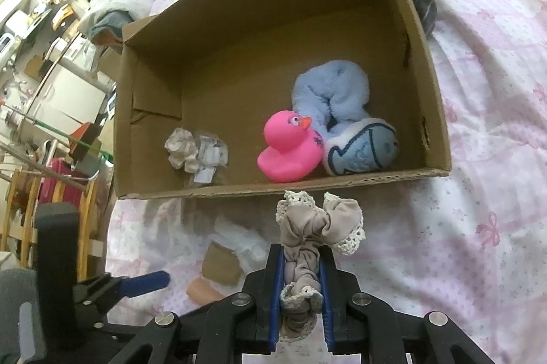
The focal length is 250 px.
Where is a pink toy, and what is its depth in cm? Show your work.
Pixel: (295, 151)
Edges: (267, 143), (322, 155)
Apparent size = sqrt((322 - 267)^2 + (155 - 143)^2) = 56 px
Physical size: about 3.8 cm
Distance from the camera = focal length * physical size / apparent size = 250 * 3.8 / 56 = 17.0 cm
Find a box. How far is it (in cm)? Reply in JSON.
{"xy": [219, 61], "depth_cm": 26.8}
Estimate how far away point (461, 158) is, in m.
0.18
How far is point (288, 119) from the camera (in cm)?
15.3
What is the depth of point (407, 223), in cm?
17.2
